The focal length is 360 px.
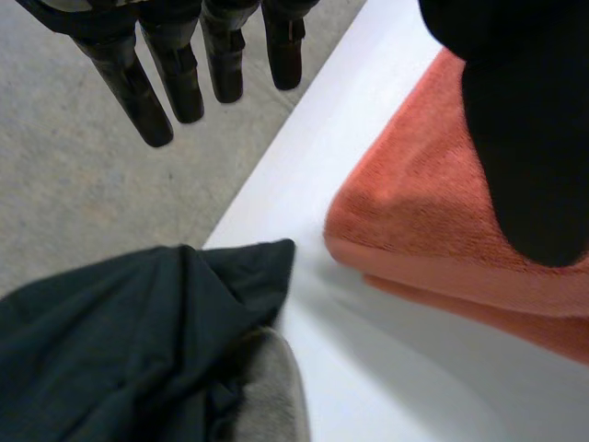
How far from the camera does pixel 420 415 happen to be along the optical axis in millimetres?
145

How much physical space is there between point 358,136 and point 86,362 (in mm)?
276

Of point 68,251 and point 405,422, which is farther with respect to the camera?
point 68,251

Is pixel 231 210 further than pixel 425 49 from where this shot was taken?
Yes

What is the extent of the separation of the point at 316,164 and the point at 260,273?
15.3cm

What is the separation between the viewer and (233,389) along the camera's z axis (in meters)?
0.210

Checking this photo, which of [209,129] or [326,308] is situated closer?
[326,308]

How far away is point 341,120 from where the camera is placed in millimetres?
399

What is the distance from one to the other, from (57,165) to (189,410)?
0.426 m

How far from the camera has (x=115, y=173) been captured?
1.663ft

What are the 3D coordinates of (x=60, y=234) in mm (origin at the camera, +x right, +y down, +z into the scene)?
(-321, 14, 490)

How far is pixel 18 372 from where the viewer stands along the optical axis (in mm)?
198

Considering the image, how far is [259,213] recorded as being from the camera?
450 millimetres

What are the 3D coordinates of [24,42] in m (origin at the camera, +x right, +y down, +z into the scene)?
(-0.335, -0.224, 0.444)

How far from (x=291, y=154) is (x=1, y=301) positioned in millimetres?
334

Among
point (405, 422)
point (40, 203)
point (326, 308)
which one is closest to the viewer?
point (405, 422)

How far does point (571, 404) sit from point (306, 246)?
8.19 inches

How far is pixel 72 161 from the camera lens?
0.483 m

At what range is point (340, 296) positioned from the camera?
0.758 feet

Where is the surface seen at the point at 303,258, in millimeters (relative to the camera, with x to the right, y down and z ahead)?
(6, 28, 292)

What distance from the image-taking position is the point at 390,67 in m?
0.370

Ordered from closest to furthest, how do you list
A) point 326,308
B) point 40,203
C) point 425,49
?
point 326,308 < point 425,49 < point 40,203

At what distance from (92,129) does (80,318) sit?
0.361 metres
